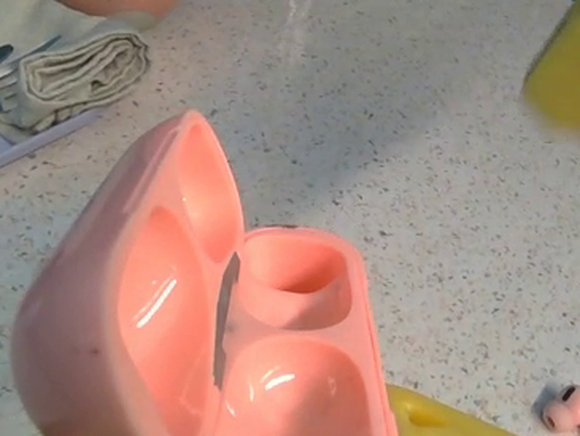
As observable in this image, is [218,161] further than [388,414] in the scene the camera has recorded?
Yes

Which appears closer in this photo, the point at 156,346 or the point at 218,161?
the point at 156,346

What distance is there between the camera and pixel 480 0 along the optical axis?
543mm

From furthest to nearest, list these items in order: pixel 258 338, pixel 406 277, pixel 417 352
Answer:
pixel 406 277, pixel 417 352, pixel 258 338

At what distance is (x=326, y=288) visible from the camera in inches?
3.67

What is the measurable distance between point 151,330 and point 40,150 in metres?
0.298

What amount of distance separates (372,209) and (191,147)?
266mm

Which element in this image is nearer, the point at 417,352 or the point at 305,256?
the point at 305,256

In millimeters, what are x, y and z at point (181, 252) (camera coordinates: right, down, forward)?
(-13, 4, 72)

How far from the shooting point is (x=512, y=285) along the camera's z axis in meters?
0.325

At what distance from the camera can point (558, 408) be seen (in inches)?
10.66

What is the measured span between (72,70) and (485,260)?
0.790 feet

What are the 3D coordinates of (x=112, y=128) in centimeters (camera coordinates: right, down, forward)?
(-10.2, -5.2, 35.1)

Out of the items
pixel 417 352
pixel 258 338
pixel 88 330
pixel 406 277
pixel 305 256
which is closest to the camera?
pixel 88 330

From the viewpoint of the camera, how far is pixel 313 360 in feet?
0.244

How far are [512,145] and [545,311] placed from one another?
0.432 feet

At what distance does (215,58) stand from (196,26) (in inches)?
1.62

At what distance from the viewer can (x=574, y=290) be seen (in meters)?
0.330

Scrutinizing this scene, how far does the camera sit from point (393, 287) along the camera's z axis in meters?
0.310

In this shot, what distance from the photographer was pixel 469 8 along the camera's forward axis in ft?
1.739

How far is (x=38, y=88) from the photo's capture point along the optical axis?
0.303 m

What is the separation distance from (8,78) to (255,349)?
312 mm

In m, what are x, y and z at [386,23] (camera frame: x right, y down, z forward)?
(0.077, -0.155, 0.489)
